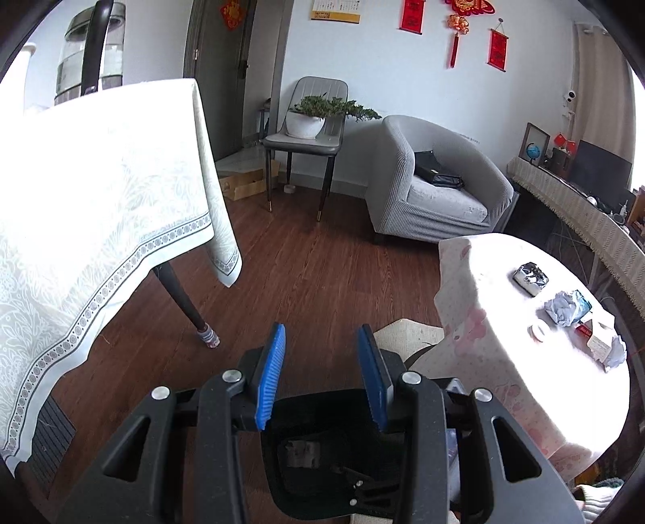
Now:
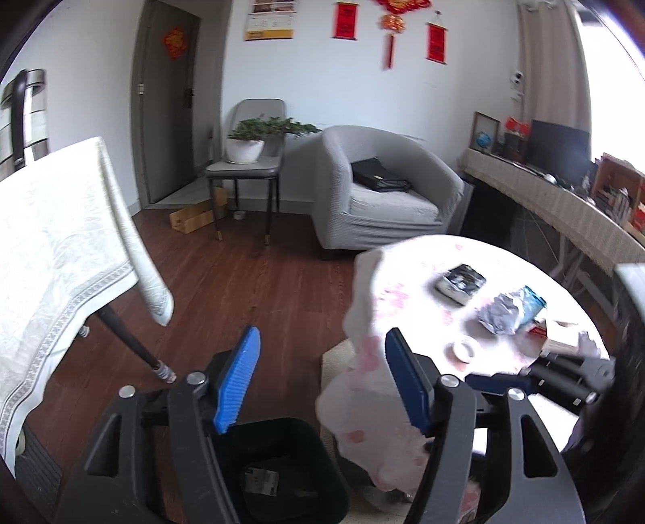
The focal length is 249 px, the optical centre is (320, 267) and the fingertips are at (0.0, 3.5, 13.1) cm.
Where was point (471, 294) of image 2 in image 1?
[541, 288]
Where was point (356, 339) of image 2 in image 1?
[454, 311]
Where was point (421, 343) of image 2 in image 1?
[508, 320]
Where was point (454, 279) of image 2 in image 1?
[527, 273]
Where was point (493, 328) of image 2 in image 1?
[557, 318]
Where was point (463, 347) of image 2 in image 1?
[538, 329]
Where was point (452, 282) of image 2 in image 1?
[527, 275]
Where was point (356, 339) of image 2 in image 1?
[454, 312]
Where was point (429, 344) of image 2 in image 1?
[515, 322]
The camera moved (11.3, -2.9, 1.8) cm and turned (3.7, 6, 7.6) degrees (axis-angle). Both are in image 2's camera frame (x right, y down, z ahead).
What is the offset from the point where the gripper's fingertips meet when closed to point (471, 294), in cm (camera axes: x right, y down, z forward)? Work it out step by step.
Same point in image 1: (541, 288)
Lens distortion: too large to triangulate
Depth ≈ 28.0 cm
Right of the camera ≈ 19.7 cm
Down from the camera ≈ 3.6 cm
From the fingertips = (right, down, depth) − fingertips = (19.7, 3.6, 28.0) − (0.0, 3.5, 13.1) = (19.7, 0.1, 14.9) cm
Between the fingers? no
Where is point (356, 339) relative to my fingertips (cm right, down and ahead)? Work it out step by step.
Same point in image 1: (454, 311)
Lens distortion: too large to triangulate
Depth ≈ 30.9 cm
Right of the camera ≈ 4.6 cm
Down from the camera ≈ 9.3 cm
From the fingertips = (right, down, depth) − fingertips = (4.6, 9.3, 30.9) − (0.0, 3.5, 13.1) = (4.6, 5.8, 17.8) cm
Between the fingers? no
